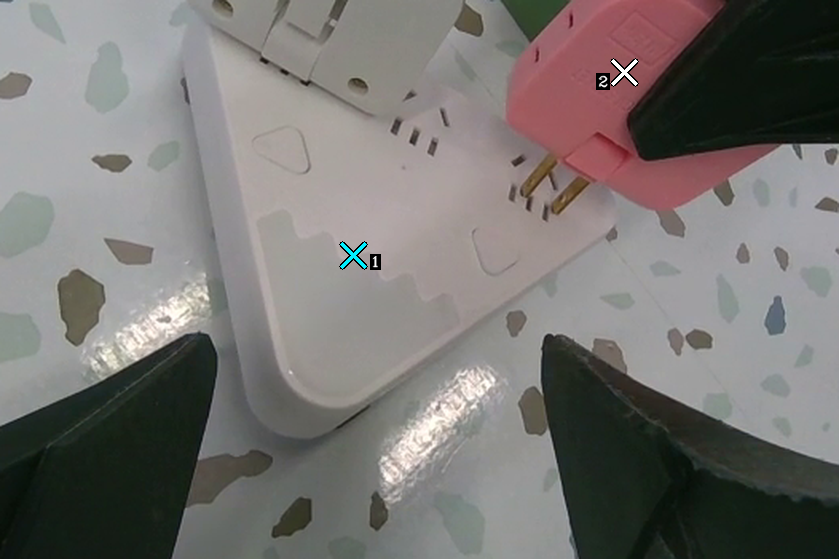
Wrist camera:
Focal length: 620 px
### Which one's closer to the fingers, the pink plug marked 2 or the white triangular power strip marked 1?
white triangular power strip

